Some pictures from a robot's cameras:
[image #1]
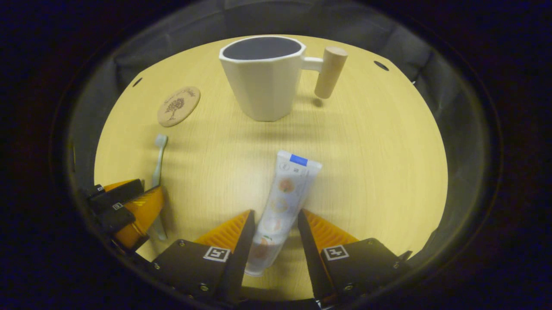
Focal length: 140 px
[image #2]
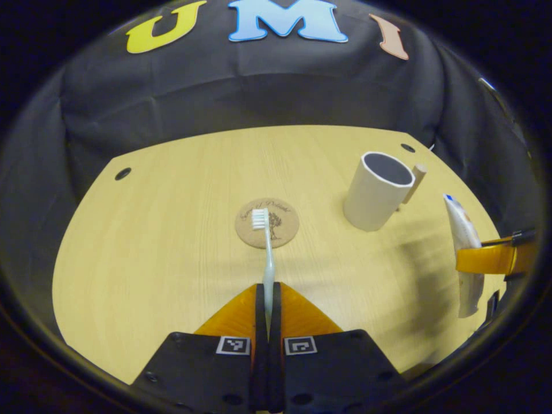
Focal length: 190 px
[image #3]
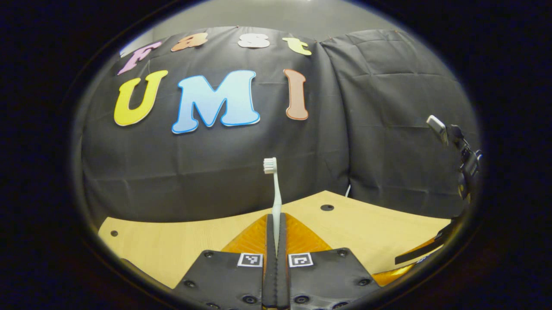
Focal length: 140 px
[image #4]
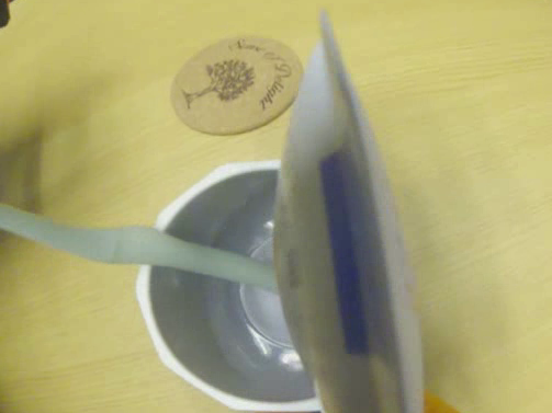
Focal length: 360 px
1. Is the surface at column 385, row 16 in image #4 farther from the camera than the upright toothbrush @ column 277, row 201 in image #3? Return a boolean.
true
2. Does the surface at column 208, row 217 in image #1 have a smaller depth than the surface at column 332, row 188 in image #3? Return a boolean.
true
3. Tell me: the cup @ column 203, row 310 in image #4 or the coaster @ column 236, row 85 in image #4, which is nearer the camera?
cup
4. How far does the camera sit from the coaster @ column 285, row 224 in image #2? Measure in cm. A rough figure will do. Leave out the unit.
27
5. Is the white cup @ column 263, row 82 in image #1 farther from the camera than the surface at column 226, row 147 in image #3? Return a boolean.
false
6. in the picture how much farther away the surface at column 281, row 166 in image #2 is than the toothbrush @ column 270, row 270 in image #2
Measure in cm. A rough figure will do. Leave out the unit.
25
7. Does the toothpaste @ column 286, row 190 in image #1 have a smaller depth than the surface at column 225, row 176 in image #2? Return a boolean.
true
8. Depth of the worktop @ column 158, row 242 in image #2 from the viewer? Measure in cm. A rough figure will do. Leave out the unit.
25
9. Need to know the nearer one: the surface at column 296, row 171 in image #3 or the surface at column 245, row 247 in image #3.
surface at column 245, row 247 in image #3
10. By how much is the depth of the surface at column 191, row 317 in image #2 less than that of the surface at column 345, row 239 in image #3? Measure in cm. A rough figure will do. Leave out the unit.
13
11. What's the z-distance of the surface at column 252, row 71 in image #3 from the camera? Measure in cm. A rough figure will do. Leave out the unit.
65
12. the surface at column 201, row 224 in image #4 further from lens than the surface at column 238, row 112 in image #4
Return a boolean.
false
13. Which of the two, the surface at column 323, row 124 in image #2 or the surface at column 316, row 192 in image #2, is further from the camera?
surface at column 323, row 124 in image #2
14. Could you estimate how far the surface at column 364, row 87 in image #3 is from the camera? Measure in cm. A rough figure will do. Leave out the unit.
69
